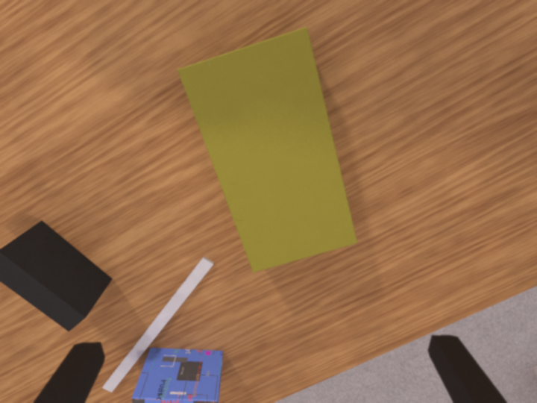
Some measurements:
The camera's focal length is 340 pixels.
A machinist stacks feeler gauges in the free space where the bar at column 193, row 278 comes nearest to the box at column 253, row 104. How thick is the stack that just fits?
About 1.8 inches
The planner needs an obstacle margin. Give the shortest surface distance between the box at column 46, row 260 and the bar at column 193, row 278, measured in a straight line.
About 2.5 inches
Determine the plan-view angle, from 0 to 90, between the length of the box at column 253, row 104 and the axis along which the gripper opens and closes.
About 74 degrees
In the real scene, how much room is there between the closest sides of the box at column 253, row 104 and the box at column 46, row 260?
About 6.1 inches
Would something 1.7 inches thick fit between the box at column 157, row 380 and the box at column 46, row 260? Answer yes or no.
Yes
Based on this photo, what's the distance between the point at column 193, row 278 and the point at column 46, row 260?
About 5.5 inches
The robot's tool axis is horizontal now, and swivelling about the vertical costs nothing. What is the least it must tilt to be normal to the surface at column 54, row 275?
About 0 degrees
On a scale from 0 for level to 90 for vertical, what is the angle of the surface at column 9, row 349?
About 0 degrees
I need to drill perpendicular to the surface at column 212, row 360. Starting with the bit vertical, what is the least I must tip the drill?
About 90 degrees
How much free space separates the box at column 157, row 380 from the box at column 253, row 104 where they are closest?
About 5.5 inches
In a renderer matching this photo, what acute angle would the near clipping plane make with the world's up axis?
About 69 degrees
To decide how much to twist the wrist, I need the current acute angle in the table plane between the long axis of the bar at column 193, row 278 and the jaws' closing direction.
About 52 degrees
